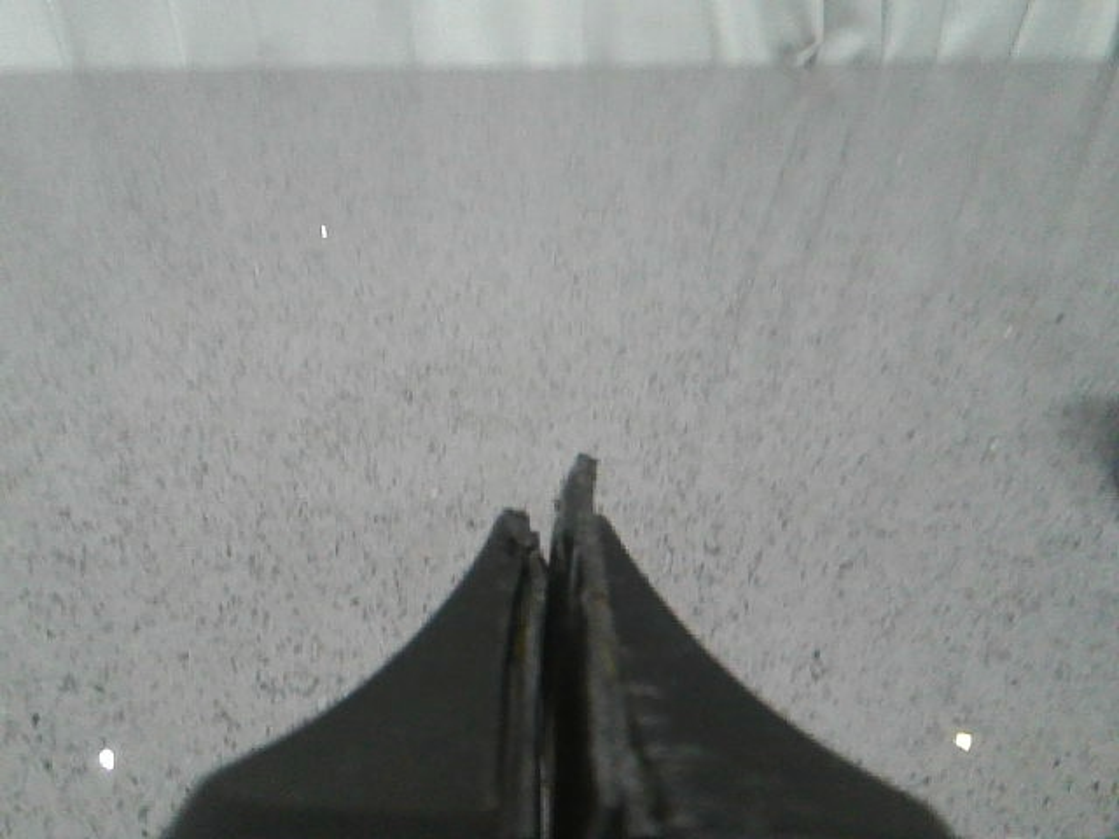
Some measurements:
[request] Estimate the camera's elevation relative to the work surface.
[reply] 24.2 centimeters
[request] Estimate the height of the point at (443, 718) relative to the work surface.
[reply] 17.8 centimeters
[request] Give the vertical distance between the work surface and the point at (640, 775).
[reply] 18.0 centimeters
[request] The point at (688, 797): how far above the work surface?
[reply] 18.3 centimeters
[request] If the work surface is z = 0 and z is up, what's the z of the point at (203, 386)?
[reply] 0.0 centimeters
